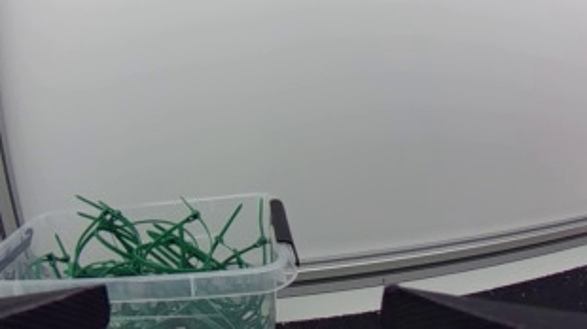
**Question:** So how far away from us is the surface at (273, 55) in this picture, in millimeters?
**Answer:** 552

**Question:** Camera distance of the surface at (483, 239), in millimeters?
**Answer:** 626

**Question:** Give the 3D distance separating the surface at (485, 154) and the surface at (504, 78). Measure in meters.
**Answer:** 0.12

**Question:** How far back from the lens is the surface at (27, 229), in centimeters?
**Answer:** 40

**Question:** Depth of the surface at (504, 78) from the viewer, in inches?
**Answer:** 23

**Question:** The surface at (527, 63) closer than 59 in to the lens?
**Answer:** yes

